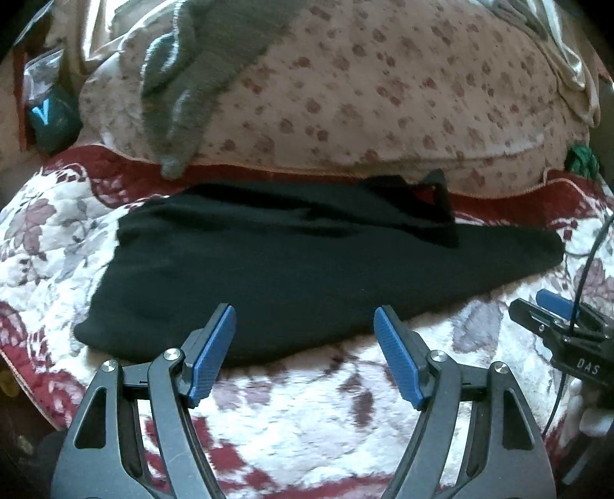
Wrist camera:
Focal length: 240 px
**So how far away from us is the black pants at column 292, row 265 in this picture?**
roughly 209 millimetres

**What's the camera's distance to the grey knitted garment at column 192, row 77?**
roughly 329 millimetres

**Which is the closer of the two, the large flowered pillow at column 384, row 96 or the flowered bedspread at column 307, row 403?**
the flowered bedspread

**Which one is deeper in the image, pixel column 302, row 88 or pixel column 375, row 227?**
pixel column 302, row 88

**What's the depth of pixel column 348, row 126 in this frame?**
roughly 371 millimetres

